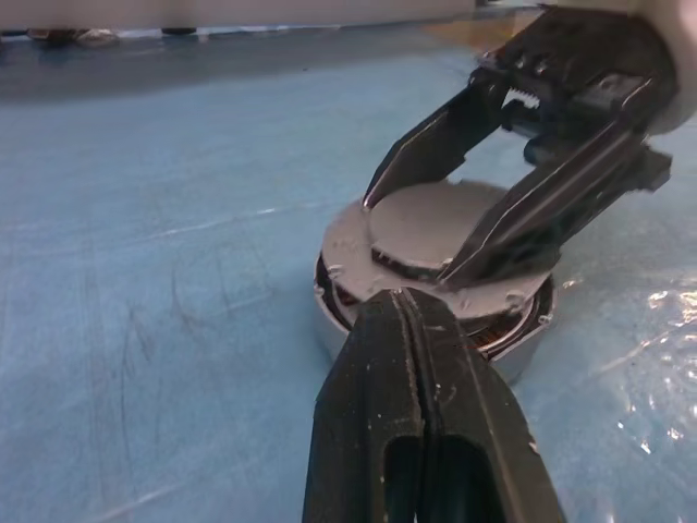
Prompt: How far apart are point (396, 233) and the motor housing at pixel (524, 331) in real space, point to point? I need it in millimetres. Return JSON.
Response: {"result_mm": 55}

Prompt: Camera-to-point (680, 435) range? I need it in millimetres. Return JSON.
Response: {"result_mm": 148}

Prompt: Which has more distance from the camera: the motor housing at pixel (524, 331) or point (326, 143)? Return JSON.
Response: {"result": "point (326, 143)"}

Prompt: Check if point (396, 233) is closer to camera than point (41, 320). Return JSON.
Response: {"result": true}

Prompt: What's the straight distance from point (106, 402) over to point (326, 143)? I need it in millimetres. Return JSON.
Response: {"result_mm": 240}

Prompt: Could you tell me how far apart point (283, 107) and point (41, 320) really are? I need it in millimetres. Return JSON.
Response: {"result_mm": 277}

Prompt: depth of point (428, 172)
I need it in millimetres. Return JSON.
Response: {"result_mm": 185}

